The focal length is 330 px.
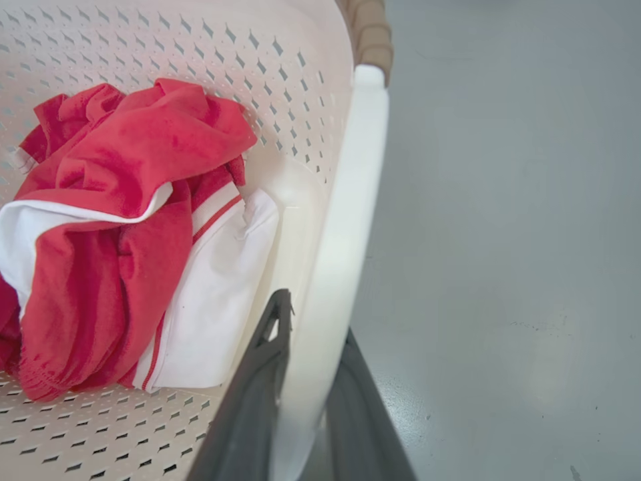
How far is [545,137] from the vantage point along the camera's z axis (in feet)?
1.32

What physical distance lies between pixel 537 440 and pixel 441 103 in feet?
1.27

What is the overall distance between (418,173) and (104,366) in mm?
372

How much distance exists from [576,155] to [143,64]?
1.505 feet

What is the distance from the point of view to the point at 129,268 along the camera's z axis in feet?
0.50

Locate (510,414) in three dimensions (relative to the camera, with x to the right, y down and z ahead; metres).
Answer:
(0.205, 0.189, 0.366)

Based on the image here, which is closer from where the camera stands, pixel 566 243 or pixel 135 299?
pixel 135 299

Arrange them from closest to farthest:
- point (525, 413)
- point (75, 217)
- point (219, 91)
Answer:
point (75, 217), point (219, 91), point (525, 413)

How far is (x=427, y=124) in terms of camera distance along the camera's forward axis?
0.41 metres

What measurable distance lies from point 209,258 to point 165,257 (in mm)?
24

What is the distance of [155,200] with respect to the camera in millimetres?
141

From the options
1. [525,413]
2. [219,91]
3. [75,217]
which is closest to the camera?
[75,217]

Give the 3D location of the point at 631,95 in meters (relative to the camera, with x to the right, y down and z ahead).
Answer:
(0.371, -0.173, 0.401)

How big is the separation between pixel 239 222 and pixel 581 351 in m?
0.41

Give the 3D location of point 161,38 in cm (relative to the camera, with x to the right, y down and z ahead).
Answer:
(-8.2, -10.4, 16.0)

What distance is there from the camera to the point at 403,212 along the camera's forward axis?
1.349 feet

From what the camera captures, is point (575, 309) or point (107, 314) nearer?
point (107, 314)

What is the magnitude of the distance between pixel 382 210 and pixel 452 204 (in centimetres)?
8.3

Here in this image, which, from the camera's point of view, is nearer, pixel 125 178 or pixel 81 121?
pixel 125 178

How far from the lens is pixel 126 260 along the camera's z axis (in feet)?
0.49

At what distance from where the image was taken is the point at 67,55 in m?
0.17

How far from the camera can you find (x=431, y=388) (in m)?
0.39

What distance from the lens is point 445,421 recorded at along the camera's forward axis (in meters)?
0.38
